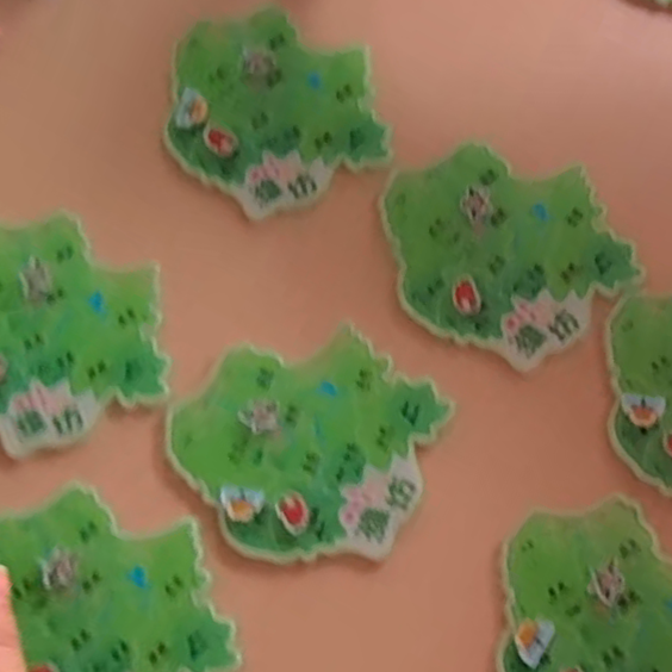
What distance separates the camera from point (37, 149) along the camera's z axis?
383 millimetres

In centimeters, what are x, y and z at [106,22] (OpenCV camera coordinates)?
(-10.9, -15.2, 39.7)

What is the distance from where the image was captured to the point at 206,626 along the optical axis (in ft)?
1.042

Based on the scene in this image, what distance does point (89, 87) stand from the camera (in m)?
0.388

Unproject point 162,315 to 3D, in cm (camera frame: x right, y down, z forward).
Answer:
(-7.5, -0.9, 35.6)

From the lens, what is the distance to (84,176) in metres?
0.376

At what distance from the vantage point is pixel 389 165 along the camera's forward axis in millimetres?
360

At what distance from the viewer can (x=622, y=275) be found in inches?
13.00

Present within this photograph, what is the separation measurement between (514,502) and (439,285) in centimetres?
10.0

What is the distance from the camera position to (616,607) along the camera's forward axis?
11.64 inches

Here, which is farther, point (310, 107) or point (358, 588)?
point (310, 107)

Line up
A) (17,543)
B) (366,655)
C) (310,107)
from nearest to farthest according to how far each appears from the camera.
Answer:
1. (366,655)
2. (17,543)
3. (310,107)

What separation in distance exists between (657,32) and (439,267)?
0.162 m

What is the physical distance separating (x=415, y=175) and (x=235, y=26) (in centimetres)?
11.7

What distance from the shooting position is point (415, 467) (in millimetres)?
323

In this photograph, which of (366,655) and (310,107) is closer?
(366,655)

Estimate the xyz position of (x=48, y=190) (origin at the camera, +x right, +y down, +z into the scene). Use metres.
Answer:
(-0.130, -0.067, 0.377)

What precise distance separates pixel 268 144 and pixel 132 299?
0.095 metres

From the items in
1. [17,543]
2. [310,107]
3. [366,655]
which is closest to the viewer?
[366,655]

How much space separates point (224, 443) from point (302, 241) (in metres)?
0.096

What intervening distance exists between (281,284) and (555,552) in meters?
0.166

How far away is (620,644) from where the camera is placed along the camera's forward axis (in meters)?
0.292

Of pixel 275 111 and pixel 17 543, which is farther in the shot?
pixel 275 111
